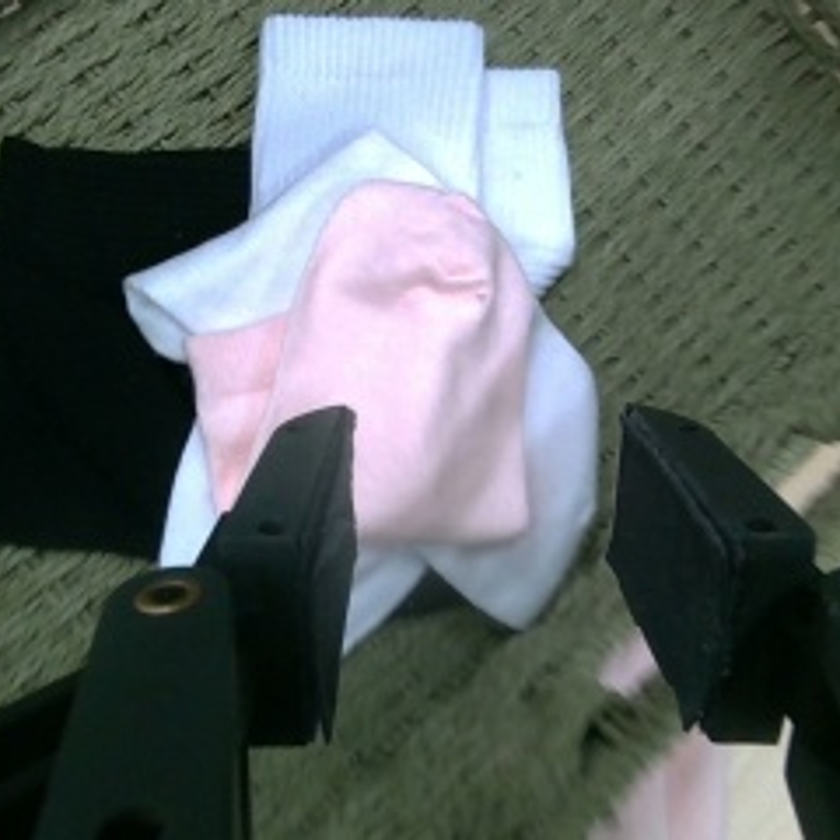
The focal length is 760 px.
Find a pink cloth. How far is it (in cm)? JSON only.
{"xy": [400, 341], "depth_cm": 19.7}
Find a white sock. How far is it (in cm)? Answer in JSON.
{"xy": [523, 152], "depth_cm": 24.8}
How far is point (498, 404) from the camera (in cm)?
20.8
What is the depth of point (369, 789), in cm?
20.7
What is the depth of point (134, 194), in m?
0.227
